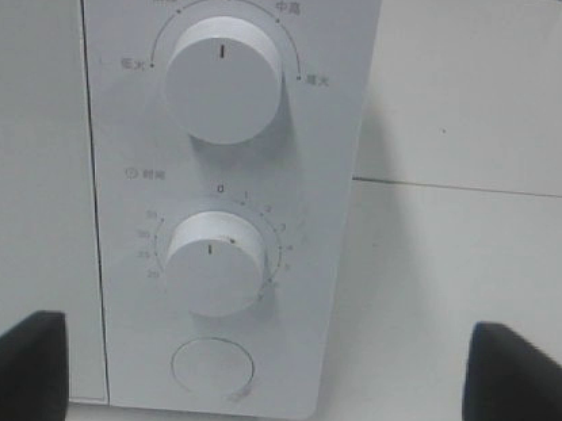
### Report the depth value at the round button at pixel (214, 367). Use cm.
That's 29.3 centimetres.

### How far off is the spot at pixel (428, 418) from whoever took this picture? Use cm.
Looks like 33.9 centimetres.

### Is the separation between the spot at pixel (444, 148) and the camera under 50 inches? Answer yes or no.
yes

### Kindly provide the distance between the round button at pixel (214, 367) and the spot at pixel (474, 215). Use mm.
It comes to 278 millimetres.

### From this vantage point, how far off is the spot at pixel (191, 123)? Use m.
Estimated at 0.215 metres.

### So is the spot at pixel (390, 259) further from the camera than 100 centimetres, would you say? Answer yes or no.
no

